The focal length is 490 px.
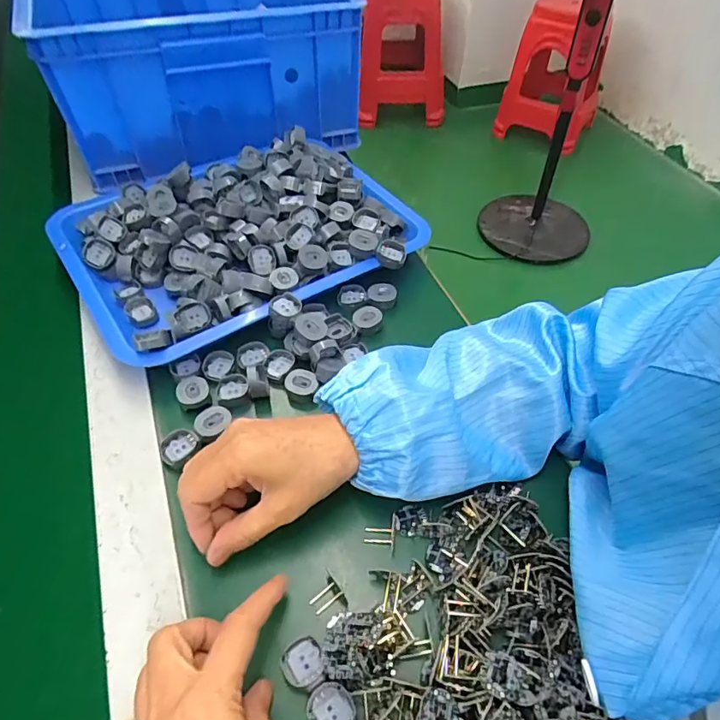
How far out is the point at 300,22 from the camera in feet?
1.80

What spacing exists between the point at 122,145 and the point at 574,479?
1.916 feet

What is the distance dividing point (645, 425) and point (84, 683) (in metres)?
0.40

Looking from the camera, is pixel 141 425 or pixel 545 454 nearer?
pixel 545 454

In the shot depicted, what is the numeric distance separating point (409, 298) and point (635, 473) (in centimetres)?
28.1

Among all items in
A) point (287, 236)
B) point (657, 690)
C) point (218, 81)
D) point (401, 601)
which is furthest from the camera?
point (218, 81)

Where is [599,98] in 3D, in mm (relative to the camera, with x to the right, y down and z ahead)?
(913, -994, 1849)

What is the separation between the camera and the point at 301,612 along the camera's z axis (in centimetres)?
31.8

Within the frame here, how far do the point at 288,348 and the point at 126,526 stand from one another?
0.608 ft

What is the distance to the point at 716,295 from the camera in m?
0.27

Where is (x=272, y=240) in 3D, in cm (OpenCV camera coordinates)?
(-8.5, -11.7, 48.7)

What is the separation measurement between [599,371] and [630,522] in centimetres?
9.6

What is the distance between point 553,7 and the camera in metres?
1.81

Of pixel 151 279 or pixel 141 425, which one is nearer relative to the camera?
pixel 141 425

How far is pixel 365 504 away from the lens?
14.23 inches

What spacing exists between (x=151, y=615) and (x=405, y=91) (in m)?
2.15

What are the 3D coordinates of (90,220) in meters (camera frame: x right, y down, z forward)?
(-0.268, -0.139, 0.507)

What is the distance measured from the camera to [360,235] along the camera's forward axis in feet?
1.59

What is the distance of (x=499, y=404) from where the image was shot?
14.10 inches

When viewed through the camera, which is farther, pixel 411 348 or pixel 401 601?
pixel 411 348

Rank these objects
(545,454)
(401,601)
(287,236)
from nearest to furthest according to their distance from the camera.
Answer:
1. (401,601)
2. (545,454)
3. (287,236)

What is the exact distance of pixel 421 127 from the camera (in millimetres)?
2227

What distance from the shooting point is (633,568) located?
0.28 meters
